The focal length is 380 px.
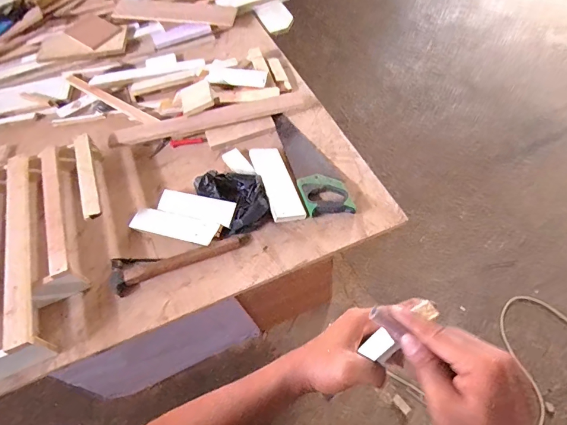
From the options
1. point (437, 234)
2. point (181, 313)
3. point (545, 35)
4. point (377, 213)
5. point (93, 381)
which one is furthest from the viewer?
point (545, 35)

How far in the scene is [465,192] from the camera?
1794 millimetres

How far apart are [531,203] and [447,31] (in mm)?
1201

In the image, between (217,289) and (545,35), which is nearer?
(217,289)

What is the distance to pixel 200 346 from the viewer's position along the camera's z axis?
1.321 metres

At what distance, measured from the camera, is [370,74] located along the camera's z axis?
2.178 metres

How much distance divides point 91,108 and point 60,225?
1.573 ft

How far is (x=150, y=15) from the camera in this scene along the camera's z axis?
4.737ft

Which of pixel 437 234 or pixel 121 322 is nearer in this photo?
pixel 121 322

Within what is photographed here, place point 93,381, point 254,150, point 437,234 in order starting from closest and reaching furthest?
point 254,150
point 93,381
point 437,234

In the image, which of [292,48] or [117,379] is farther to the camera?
[292,48]

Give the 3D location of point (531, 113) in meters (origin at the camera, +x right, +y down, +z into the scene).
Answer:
(1.239, -0.497, 1.915)

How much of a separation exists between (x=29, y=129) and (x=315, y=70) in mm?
1487

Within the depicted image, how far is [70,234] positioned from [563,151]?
6.674 feet

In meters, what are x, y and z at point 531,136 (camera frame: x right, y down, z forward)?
(1.202, -0.370, 1.862)

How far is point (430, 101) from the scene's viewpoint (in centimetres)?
203.0

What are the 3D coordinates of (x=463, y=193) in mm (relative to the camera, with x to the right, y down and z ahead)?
(843, -87, 1791)

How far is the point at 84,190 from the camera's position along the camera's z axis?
93.0cm

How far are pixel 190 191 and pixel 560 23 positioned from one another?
236.9 cm

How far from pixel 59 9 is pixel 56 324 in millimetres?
1286

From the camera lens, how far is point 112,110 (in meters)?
1.210

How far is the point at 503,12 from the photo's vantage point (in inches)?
89.20

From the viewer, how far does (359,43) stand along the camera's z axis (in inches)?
91.12
